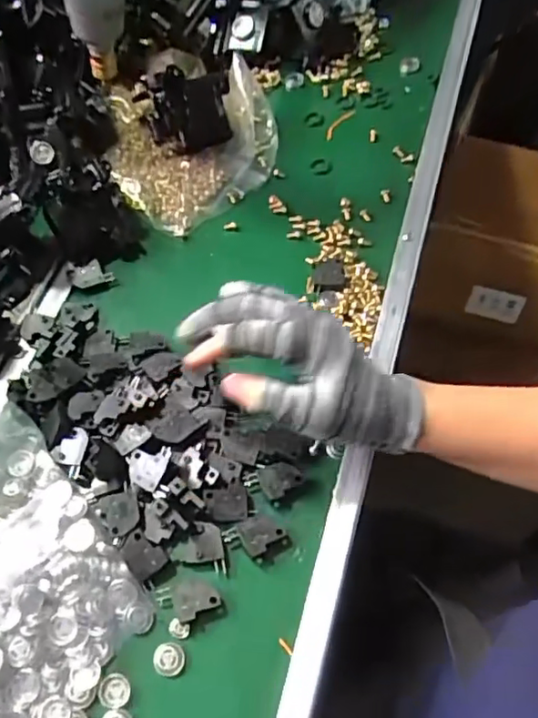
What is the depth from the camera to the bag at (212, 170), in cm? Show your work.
Edge pixels: (239, 56), (173, 236)
Actual size parallel to the image plane ≈ 17.4 cm
Size in pixels = sqrt((239 - 173)^2 + (236 - 56)^2) = 192 px
Focal length ≈ 590 px
Depth = focal length * actual size / size in pixels = 590 * 17.4 / 192 = 53.5 cm
